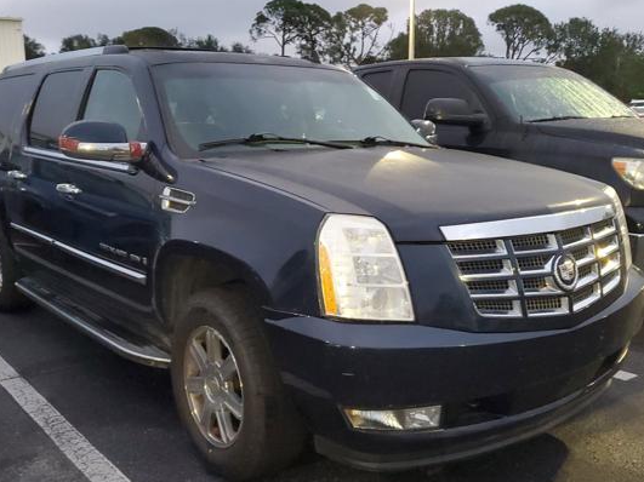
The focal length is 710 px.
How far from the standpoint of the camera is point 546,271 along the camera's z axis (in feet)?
8.56

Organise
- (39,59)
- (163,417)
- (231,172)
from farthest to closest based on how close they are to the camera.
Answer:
1. (39,59)
2. (163,417)
3. (231,172)

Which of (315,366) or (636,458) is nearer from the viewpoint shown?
(315,366)

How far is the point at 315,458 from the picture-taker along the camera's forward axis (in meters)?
3.26

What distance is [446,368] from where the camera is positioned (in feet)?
7.89

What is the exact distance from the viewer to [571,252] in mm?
2739

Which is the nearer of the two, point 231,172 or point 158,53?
point 231,172

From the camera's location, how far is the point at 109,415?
3671 millimetres

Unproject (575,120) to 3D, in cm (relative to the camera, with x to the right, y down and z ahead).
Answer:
(197, -94, 563)

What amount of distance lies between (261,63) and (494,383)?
2425 millimetres

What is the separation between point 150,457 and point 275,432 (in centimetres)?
83

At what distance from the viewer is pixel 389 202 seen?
263cm

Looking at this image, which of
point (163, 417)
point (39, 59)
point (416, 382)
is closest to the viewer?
point (416, 382)

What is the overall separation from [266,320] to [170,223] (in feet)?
2.62

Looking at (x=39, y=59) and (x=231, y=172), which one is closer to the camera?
(x=231, y=172)

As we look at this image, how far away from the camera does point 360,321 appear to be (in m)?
2.42

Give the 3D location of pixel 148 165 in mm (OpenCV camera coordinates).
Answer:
(-821, -359, 3373)

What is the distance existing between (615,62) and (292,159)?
7680 cm

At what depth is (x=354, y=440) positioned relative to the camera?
2491mm

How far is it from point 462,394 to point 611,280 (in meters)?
0.98

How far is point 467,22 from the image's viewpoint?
74.9m

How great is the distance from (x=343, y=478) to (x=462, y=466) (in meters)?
0.54

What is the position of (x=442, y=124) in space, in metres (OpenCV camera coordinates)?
(1.02, -0.99, 6.11)
